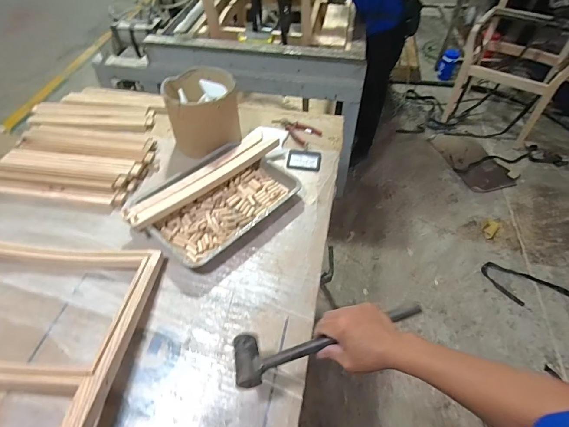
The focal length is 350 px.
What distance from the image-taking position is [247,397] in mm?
652

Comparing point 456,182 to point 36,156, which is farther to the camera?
point 456,182

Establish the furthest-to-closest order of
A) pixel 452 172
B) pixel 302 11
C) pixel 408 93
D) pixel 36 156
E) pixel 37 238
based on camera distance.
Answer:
pixel 408 93
pixel 452 172
pixel 302 11
pixel 36 156
pixel 37 238

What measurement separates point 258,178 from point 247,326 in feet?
1.423

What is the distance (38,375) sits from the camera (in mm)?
671

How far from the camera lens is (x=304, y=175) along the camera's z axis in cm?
104.0

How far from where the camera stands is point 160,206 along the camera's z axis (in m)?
0.862

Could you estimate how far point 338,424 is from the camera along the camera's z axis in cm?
128.5

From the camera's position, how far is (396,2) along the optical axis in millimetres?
1556

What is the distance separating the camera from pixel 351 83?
1.470 m

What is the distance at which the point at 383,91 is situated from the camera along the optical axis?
1827mm

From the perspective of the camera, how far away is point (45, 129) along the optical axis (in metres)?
1.104

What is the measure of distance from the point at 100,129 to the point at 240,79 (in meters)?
0.660

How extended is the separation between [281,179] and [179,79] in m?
0.438

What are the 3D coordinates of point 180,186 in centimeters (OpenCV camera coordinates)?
(-27.7, -7.2, 92.0)

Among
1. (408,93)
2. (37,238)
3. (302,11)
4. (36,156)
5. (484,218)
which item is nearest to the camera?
(37,238)

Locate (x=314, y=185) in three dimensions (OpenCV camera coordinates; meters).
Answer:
(0.085, -0.080, 0.987)

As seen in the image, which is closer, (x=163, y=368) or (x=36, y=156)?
(x=163, y=368)

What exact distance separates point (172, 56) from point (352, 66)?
0.783 metres

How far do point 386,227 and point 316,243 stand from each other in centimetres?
111.9

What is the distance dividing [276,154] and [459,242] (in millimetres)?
1242

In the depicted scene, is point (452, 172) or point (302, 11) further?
point (452, 172)

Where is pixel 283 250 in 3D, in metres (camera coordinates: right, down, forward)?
(-0.003, 0.092, 0.866)
